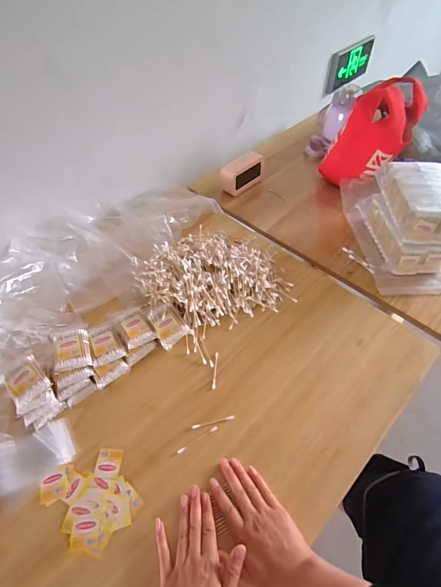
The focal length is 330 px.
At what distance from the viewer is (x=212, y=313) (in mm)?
669

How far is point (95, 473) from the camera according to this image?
0.526 metres

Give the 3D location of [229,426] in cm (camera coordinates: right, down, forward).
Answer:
(1.5, 22.4, 55.9)

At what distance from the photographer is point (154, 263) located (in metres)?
0.700

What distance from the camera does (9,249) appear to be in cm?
74.4

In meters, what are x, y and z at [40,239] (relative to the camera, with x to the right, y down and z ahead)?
(-0.398, -0.120, 0.737)

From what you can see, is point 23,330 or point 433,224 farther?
point 433,224

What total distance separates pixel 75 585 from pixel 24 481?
0.165m

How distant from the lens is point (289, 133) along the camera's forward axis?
118.1 centimetres

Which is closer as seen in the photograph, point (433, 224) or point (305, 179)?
point (433, 224)

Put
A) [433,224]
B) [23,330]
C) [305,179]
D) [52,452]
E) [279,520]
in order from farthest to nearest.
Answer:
[305,179] → [433,224] → [23,330] → [52,452] → [279,520]

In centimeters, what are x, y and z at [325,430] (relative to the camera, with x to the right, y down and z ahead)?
(17.3, 22.6, 54.9)

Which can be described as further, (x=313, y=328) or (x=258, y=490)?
(x=313, y=328)

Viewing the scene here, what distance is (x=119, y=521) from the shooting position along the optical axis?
484 millimetres

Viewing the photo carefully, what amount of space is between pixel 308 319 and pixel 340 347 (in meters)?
0.083

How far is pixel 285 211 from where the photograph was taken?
36.05 inches

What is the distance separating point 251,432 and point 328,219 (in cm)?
59.1

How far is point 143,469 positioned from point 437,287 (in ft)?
2.305

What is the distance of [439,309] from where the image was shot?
0.705 meters

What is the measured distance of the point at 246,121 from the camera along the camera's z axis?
45.98 inches

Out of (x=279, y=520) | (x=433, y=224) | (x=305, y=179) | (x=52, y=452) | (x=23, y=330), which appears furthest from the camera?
(x=305, y=179)

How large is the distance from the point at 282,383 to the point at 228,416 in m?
0.114

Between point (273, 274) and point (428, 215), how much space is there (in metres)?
0.323
